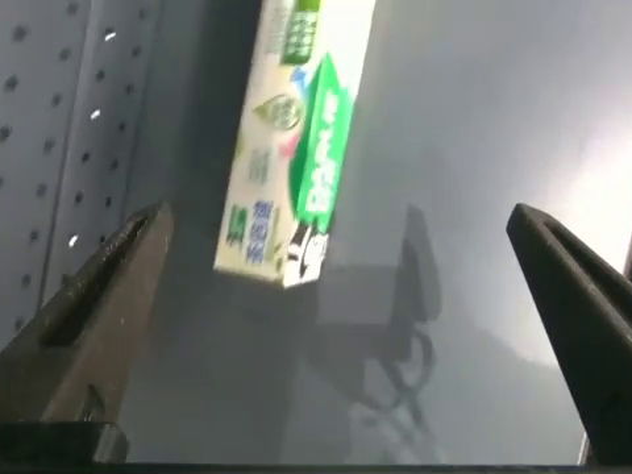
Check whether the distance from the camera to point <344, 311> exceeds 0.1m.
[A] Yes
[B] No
[A] Yes
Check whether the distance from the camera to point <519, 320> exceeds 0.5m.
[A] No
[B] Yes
[A] No
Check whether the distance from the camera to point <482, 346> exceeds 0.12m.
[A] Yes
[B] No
[A] Yes
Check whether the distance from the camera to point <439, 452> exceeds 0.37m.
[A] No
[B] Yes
[A] No
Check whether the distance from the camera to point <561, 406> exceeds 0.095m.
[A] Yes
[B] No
[A] Yes
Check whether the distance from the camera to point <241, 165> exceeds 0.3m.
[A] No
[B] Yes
[A] No
